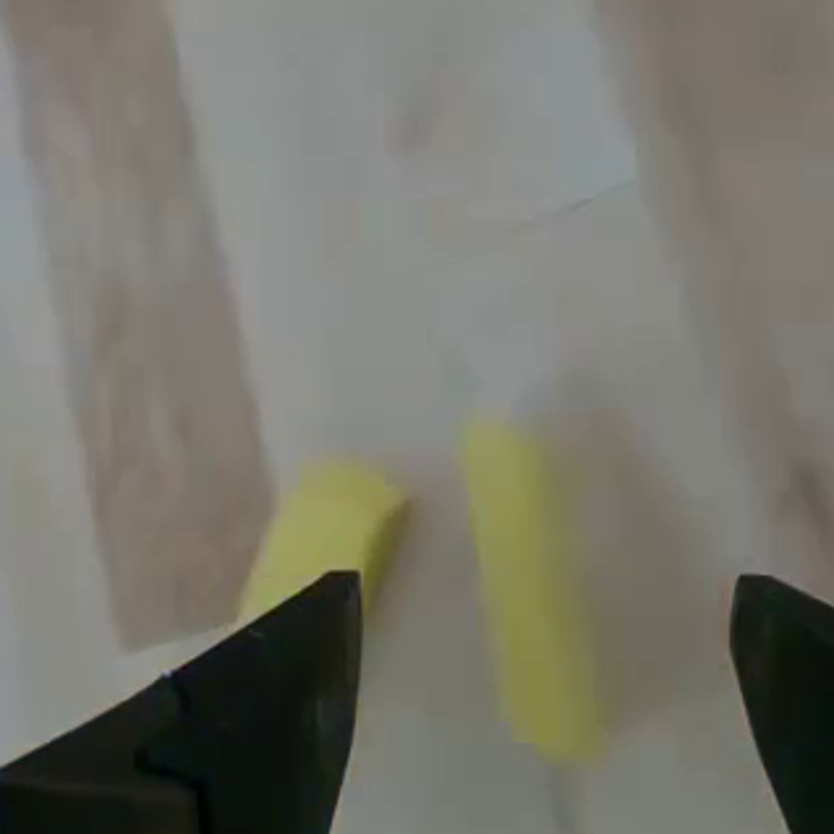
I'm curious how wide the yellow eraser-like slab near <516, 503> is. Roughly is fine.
2 cm.
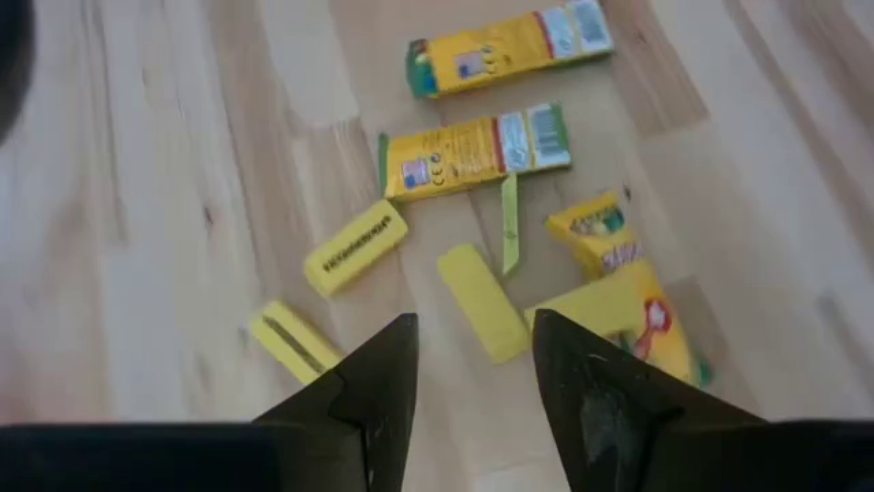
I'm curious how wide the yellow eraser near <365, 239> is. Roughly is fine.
2 cm.
